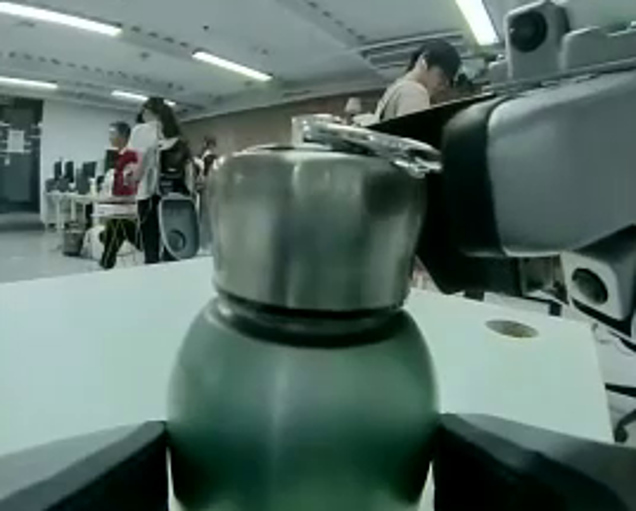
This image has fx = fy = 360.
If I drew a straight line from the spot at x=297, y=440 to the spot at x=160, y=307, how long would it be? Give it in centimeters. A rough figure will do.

35 cm

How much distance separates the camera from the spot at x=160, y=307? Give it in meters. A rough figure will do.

0.38 m

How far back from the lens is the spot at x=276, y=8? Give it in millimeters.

2970 mm

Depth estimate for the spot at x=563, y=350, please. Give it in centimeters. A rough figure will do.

31 cm

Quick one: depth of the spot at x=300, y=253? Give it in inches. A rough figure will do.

3 in

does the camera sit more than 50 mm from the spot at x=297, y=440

yes

